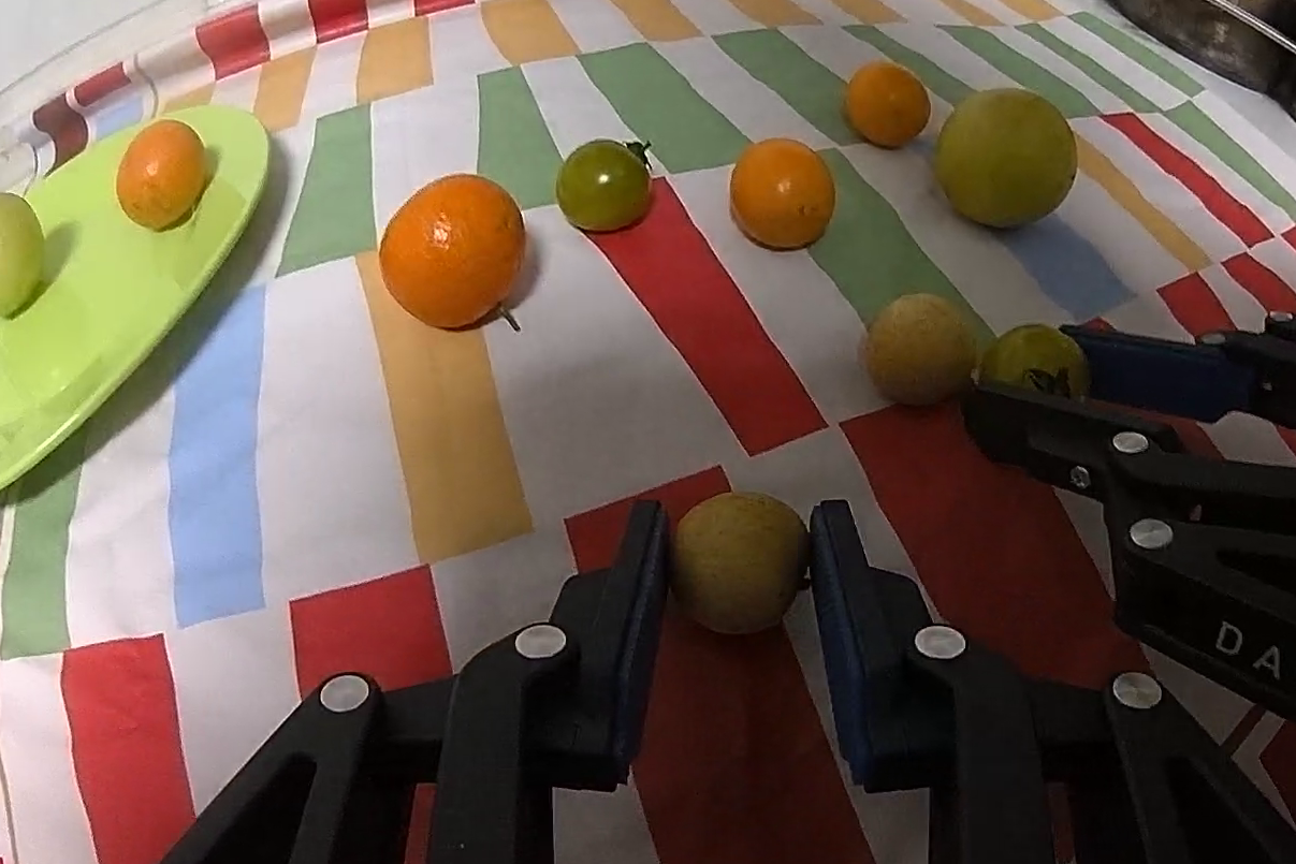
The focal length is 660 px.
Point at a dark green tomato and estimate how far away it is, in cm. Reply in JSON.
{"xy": [605, 184], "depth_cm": 18.6}
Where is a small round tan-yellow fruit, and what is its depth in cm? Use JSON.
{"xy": [739, 562], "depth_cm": 10.5}
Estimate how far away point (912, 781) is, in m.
0.064
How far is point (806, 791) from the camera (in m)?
0.103
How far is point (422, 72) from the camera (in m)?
0.272
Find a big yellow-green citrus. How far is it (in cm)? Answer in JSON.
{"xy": [1007, 157], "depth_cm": 19.2}
